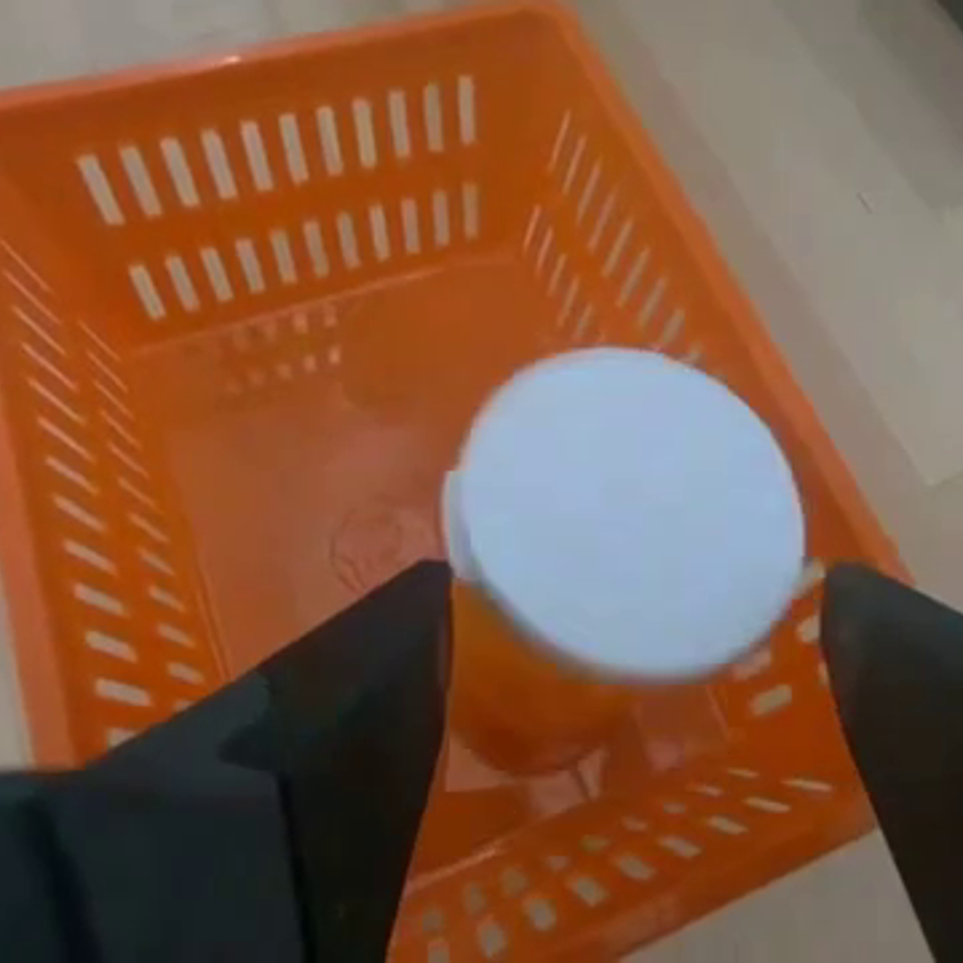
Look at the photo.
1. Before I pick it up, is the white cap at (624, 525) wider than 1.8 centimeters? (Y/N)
Y.
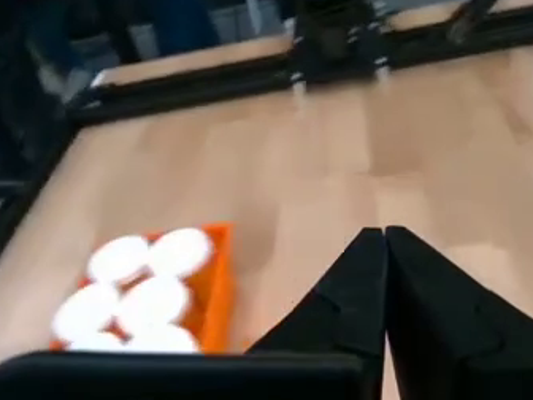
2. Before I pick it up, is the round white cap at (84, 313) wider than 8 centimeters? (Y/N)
N.
